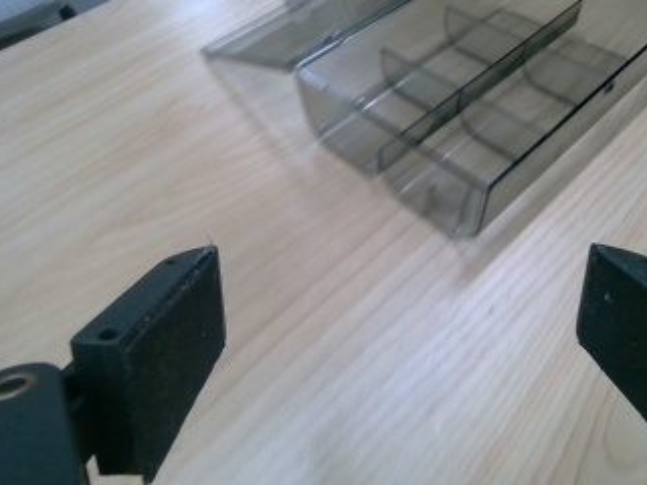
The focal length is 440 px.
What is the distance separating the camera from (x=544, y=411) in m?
0.159

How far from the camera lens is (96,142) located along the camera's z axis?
0.284m

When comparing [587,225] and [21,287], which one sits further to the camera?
[21,287]

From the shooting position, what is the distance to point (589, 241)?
19.6 cm

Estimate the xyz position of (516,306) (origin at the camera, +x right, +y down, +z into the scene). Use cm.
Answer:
(8.4, 2.8, 18.4)

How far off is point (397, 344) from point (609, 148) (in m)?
0.160

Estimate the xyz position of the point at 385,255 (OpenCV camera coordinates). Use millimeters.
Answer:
(30, 6, 208)

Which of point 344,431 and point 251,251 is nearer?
point 344,431

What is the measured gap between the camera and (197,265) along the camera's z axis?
0.090 meters

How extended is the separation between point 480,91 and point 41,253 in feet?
0.830

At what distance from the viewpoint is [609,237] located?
19.6 cm

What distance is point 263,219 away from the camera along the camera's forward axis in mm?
230

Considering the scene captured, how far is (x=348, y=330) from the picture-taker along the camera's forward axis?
18.9 cm

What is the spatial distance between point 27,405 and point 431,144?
0.214 metres

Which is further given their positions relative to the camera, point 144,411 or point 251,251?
point 251,251

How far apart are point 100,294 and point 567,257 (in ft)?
0.724

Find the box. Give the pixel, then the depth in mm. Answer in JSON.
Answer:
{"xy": [492, 112], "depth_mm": 244}

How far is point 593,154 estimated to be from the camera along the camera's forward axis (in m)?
0.224
